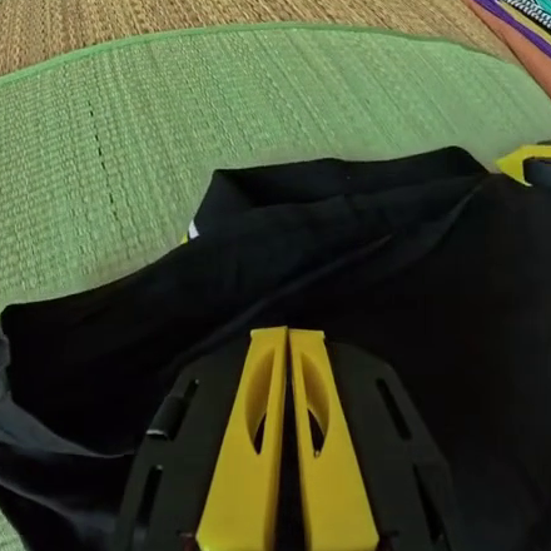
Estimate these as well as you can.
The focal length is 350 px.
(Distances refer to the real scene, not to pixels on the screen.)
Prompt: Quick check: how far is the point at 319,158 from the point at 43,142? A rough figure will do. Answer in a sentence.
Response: The actual distance between the point at 319,158 and the point at 43,142 is close to 7 inches.

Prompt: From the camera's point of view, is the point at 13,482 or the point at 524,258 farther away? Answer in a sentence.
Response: Depth comparison of the point at 524,258 and the point at 13,482: the farther is the point at 524,258.

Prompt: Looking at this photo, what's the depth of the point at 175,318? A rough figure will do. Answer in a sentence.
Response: Measured from the camera, the point at 175,318 is 6 inches away.

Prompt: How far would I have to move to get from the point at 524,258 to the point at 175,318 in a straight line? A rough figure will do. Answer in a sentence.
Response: The straight-line distance between the point at 524,258 and the point at 175,318 is 10 inches.

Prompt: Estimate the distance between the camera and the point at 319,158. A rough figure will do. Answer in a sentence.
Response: The point at 319,158 sits 9 inches from the camera.

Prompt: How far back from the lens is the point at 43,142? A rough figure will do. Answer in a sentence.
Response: In this image, the depth of the point at 43,142 is roughly 8 inches.

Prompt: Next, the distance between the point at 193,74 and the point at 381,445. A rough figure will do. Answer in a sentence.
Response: The real-world distance between the point at 193,74 and the point at 381,445 is approximately 11 inches.

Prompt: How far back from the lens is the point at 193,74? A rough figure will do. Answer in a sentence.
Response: The point at 193,74 lies at roughly 10 inches from the camera.

